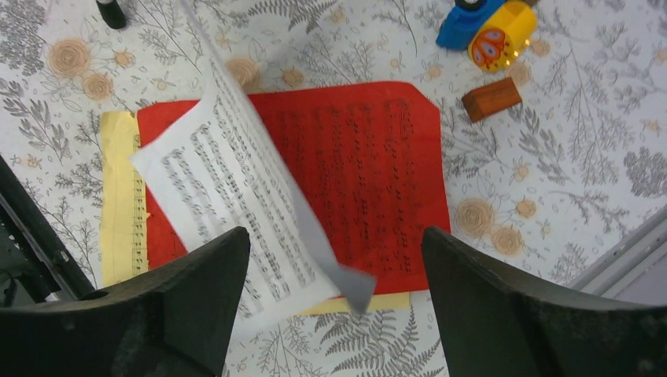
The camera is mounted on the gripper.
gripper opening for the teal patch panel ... Not visible.
the small brown block span across ... 0.03 metres.
